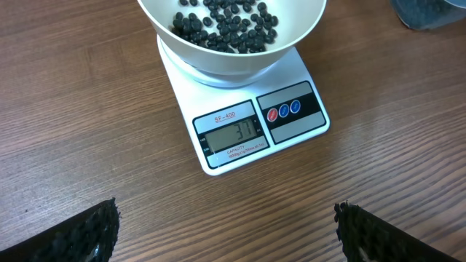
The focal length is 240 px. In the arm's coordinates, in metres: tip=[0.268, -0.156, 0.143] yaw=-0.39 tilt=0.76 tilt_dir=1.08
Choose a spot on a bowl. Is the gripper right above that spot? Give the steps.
Bowl: at (226, 66)
Spot straight below the gripper: (218, 209)
Error right in the picture ≈ 0.001 m
Error up in the picture ≈ 0.112 m
Picture right, in the arm's axes = (cos(yaw), sin(yaw)) = (cos(-0.39), sin(-0.39)) = (0.925, -0.380)
Picture up, in the arm's axes = (-sin(yaw), cos(yaw)) = (0.380, 0.925)
Move = error right · picture right + error up · picture up = 0.001 · (0.925, -0.380) + 0.112 · (0.380, 0.925) = (0.043, 0.103) m
New position = tip + move = (0.268, -0.156) + (0.043, 0.103) = (0.311, -0.053) m
Distance to move = √(0.043² + 0.103²) = 0.112 m
Lined up (within 0.02 m)? 0.112 ≥ 0.02, so no
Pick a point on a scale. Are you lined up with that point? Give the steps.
Scale: at (240, 93)
Spot straight below the gripper: (218, 209)
Error right in the picture ≈ 0.020 m
Error up in the picture ≈ 0.120 m
Picture right, in the arm's axes = (cos(yaw), sin(yaw)) = (cos(-0.39), sin(-0.39)) = (0.925, -0.380)
Picture up, in the arm's axes = (-sin(yaw), cos(yaw)) = (0.380, 0.925)
Move = error right · picture right + error up · picture up = 0.020 · (0.925, -0.380) + 0.120 · (0.380, 0.925) = (0.064, 0.103) m
New position = tip + move = (0.268, -0.156) + (0.064, 0.103) = (0.332, -0.053) m
Distance to move = √(0.064² + 0.103²) = 0.121 m
Lined up (within 0.02 m)? 0.121 ≥ 0.02, so no
